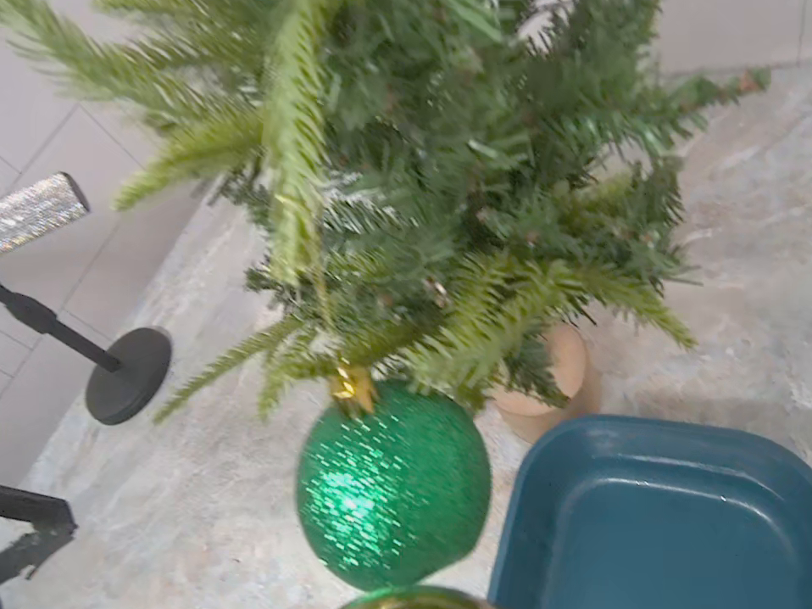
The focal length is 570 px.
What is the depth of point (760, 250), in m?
0.429
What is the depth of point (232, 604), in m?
0.473
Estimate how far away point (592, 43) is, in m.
0.217
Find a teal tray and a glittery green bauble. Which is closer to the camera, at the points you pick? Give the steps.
Teal tray: pixel (675, 534), depth ≈ 35.8 cm
Glittery green bauble: pixel (392, 466), depth ≈ 14.6 cm
Depths: 14.6 < 35.8
Answer: glittery green bauble
